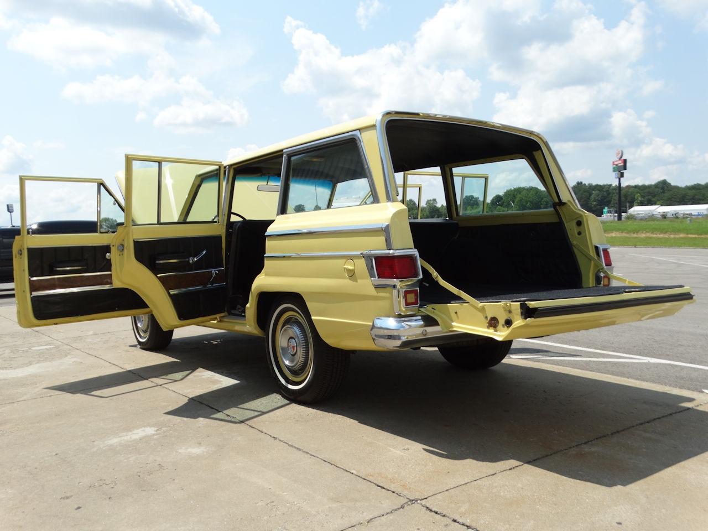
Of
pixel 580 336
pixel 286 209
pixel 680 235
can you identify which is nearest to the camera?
pixel 286 209

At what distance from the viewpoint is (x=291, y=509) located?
312 cm

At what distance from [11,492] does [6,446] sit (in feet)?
2.94

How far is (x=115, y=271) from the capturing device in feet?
18.1

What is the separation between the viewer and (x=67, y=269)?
580 centimetres

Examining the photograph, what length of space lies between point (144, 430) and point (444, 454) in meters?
2.18

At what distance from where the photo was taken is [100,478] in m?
3.61

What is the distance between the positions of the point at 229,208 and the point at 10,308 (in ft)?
28.5

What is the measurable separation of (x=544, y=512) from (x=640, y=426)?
169 centimetres

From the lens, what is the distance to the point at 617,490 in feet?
10.8

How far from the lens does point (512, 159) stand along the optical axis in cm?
578

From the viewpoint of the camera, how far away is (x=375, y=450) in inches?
155

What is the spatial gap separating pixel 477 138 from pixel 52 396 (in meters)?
4.43

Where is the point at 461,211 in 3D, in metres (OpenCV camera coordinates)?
(1.14, -0.58, 6.45)

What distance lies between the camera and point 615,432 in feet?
13.8

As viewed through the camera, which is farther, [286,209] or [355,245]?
[286,209]

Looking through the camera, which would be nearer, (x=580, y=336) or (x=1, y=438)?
(x=1, y=438)

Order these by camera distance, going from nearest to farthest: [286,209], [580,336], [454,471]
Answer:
[454,471] → [286,209] → [580,336]

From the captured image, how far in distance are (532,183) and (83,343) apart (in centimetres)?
601

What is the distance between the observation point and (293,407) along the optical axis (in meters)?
4.87

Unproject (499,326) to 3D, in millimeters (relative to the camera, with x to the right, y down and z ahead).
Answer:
(851, 358, 3576)

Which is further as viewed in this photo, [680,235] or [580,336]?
[680,235]

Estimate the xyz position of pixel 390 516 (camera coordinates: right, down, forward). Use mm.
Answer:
(180, 1243, 3025)
